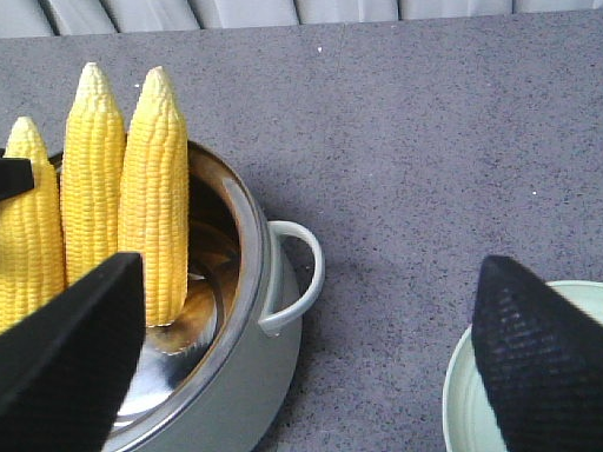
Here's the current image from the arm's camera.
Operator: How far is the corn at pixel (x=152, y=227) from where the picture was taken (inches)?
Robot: 15.6 in
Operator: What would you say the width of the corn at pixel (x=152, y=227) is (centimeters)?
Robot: 4.5 cm
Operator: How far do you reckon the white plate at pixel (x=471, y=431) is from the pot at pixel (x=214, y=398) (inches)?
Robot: 7.1 in
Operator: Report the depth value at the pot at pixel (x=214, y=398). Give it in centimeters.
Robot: 32.7 cm
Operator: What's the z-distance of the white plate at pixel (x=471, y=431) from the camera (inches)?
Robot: 15.5 in
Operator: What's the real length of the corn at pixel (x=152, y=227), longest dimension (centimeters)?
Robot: 17.7 cm
